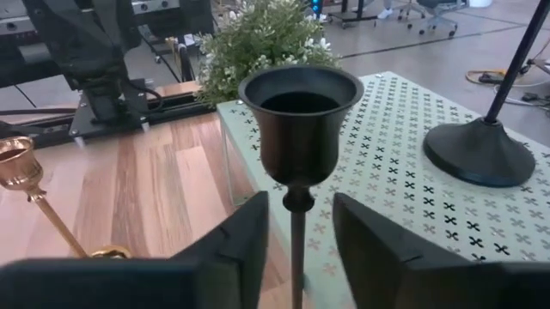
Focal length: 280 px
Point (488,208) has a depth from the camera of 163 millimetres.
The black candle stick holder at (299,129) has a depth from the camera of 66 millimetres.
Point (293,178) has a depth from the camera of 78 millimetres.
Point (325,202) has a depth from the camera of 170 millimetres.
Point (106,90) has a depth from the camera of 459 millimetres.
